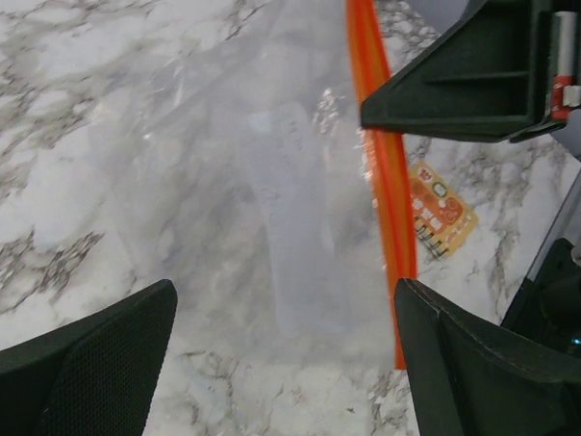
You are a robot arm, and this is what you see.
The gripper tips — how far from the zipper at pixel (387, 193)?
8.9 cm
